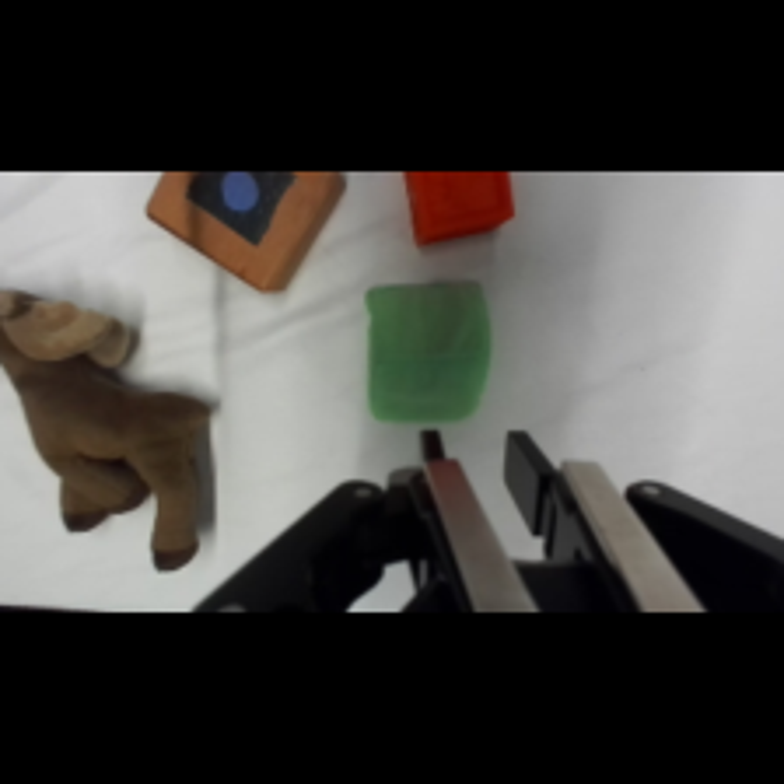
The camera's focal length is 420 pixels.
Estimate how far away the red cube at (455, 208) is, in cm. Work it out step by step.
Physical size: about 5.7 cm
Edges: (414, 208), (512, 208)
Size in pixels = 512 - 414 = 98 px
Depth = focal length * physical size / size in pixels = 420 * 5.7 / 98 = 24.4 cm
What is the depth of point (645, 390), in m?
0.327
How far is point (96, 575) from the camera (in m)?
0.361
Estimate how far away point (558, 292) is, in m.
0.310
